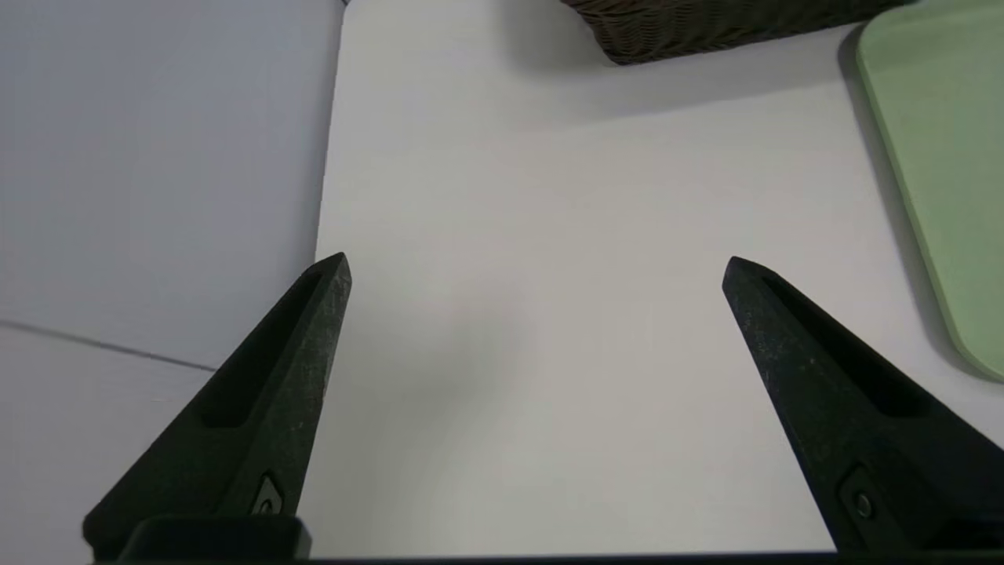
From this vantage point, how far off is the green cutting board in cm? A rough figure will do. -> 34 cm
